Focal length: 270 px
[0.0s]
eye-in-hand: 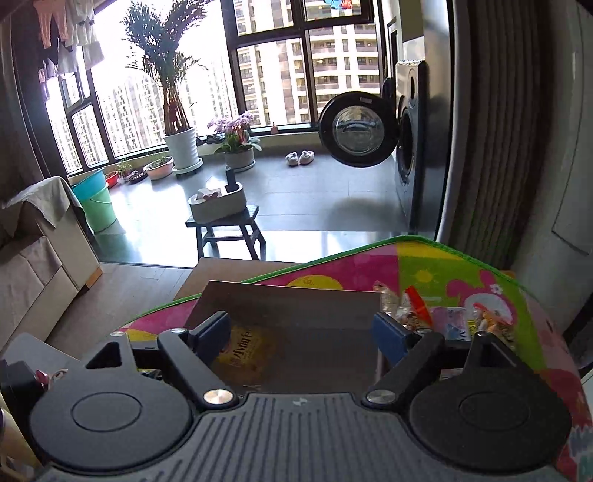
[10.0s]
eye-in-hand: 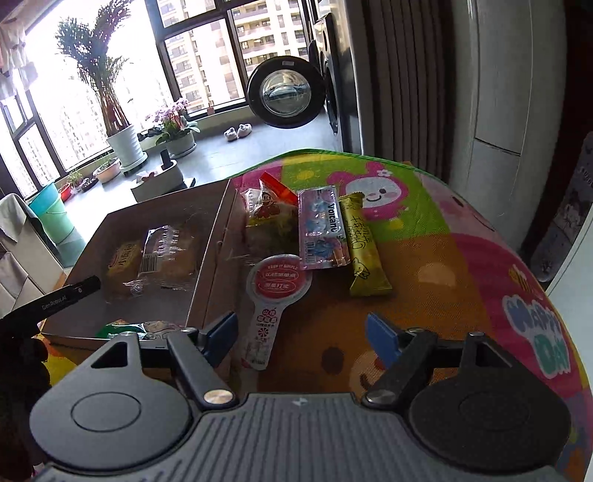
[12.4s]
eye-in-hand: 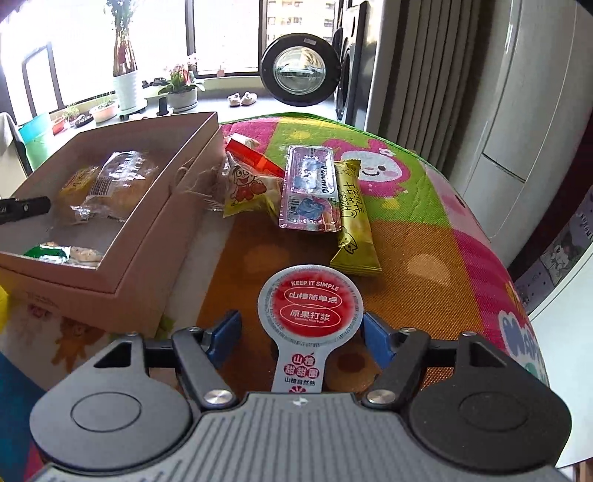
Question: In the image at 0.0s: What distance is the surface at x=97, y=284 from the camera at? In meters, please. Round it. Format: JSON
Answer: {"value_m": 1.3}

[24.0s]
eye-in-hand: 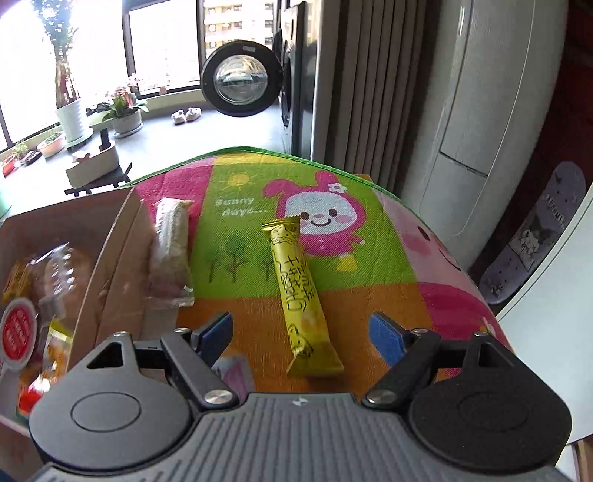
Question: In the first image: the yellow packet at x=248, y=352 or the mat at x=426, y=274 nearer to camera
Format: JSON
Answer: {"value": "yellow packet"}

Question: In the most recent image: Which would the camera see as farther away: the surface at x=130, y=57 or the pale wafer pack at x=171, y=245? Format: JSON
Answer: {"value": "surface at x=130, y=57"}

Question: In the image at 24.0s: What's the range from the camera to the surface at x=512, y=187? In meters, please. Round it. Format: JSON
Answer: {"value_m": 0.6}

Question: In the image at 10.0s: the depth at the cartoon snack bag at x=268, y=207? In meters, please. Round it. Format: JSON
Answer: {"value_m": 0.3}

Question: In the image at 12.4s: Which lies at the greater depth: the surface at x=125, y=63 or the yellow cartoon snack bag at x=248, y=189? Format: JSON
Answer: {"value": "surface at x=125, y=63"}

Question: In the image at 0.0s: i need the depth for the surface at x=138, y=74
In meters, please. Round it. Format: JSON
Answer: {"value_m": 2.2}

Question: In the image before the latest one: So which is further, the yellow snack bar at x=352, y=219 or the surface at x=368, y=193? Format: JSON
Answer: {"value": "surface at x=368, y=193"}

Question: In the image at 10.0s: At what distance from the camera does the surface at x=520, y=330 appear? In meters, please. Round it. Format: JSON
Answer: {"value_m": 0.2}

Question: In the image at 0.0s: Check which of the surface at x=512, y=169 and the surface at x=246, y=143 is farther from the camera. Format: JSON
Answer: {"value": "surface at x=246, y=143"}

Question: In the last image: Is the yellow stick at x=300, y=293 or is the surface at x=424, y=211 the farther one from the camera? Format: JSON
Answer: {"value": "surface at x=424, y=211"}

